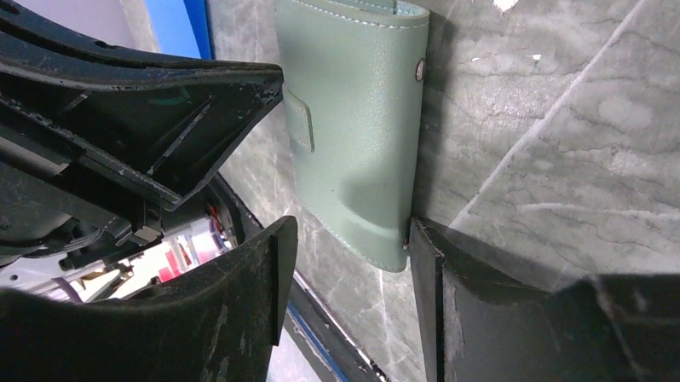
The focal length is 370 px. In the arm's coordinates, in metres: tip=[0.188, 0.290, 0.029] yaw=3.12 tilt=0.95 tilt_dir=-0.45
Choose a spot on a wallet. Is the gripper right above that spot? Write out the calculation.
Wallet: at (352, 34)
Spot straight below the gripper: (363, 220)
Error right in the picture ≈ 0.001 m
Error up in the picture ≈ 0.073 m
Picture right, in the arm's axes = (cos(yaw), sin(yaw)) = (cos(3.12), sin(3.12)) = (-1.000, 0.022)
Picture up, in the arm's axes = (-sin(yaw), cos(yaw)) = (-0.022, -1.000)
Move = error right * picture right + error up * picture up = 0.001 * (-1.000, 0.022) + 0.073 * (-0.022, -1.000) = (-0.003, -0.073) m
Target = tip + move = (0.188, 0.290) + (-0.003, -0.073) = (0.185, 0.217) m
Distance to move = sqrt((-0.003)^2 + (-0.073)^2) = 0.073 m
Lined up (within 0.02 m)? 0.073 >= 0.02, so no
